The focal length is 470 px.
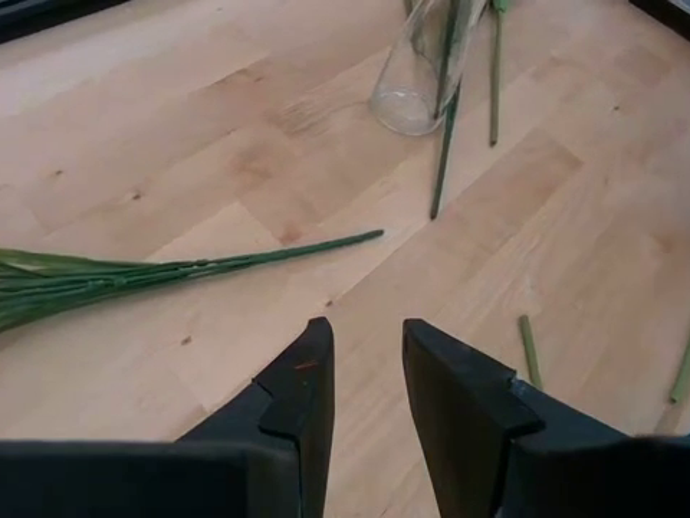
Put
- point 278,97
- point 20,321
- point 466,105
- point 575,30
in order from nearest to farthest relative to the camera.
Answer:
point 20,321 → point 278,97 → point 466,105 → point 575,30

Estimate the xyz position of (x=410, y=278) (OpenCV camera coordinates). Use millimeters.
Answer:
(42, 13, 306)

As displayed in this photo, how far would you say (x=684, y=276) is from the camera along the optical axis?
1.183 feet

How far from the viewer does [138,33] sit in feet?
1.169

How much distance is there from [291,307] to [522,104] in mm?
286

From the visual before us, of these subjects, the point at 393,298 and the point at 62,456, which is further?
the point at 393,298

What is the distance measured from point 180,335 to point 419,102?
264 millimetres

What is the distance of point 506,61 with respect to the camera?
0.444m

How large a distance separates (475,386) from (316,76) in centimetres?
35.0

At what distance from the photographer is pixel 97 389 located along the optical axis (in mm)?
231

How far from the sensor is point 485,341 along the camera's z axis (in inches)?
11.65

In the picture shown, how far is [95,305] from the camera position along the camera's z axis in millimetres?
251

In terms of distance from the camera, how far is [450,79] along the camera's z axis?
1.206ft

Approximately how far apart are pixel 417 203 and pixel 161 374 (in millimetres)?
204

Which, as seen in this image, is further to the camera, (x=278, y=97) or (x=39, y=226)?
(x=278, y=97)

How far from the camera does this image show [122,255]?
0.880 feet

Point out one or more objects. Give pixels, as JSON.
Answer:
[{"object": "clear vase", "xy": [421, 65]}]

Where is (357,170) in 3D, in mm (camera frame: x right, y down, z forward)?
(8, -64, 339)
